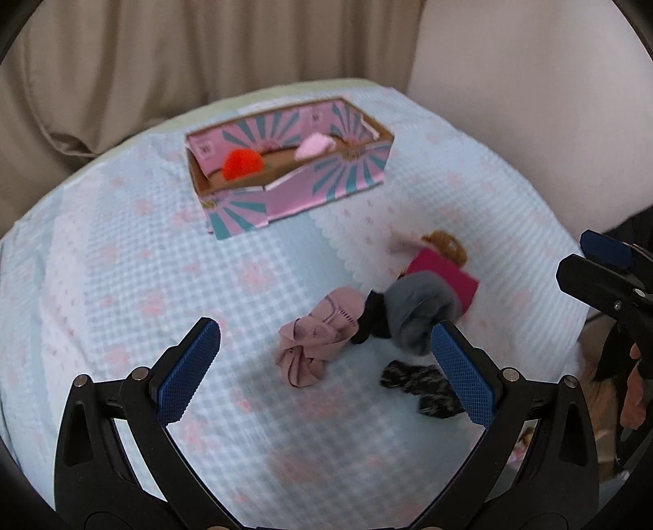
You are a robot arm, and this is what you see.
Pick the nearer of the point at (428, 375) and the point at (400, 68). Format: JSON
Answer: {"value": "point at (428, 375)"}
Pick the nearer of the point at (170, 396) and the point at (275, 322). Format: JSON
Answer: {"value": "point at (170, 396)"}
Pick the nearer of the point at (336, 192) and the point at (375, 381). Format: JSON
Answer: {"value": "point at (375, 381)"}
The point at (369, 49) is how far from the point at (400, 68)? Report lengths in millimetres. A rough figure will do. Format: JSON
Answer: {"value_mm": 141}
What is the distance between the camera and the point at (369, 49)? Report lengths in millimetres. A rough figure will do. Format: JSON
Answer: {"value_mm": 696}
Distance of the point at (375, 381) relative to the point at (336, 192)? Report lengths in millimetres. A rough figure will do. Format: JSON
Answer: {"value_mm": 283}
